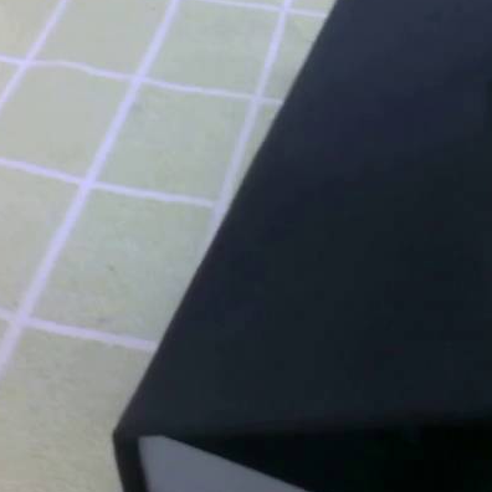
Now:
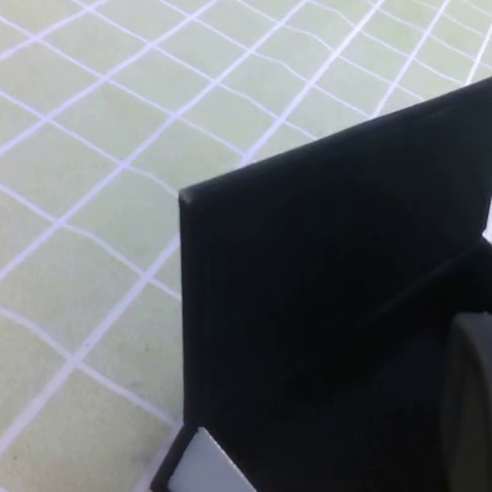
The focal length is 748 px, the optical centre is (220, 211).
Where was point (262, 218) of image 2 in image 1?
moved
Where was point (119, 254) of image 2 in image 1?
[47, 169]
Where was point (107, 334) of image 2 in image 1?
[54, 272]
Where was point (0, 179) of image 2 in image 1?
out of view
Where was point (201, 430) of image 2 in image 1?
moved
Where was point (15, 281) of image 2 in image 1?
out of view
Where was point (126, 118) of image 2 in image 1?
[16, 7]
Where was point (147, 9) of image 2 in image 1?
out of view
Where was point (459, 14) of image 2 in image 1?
out of view
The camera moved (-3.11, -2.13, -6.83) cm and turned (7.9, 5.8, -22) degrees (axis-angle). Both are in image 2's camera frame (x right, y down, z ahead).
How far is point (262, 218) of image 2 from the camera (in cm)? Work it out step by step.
Same point in image 1: it moved, so can't triangulate
Depth ~ 18.9 cm
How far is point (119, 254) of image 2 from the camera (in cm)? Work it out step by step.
Same point in image 1: (47, 169)
Lens distortion: small
Without the rotation = (47, 169) rotated by (-7.9, -5.8, 22) degrees = (-23, 192)
Parallax in x = -23 - 119 = -142 px
Pixels from centre = -23 - 220 = -243 px
Depth = (focal length * move right - pixels from centre * move ahead) / parallax = (748 * (-3.11) - (-243) * (-6.83)) / (-142) = (-2326.28 - 1659.69) / (-142) = -3985.97 / (-142) = 28.1 cm
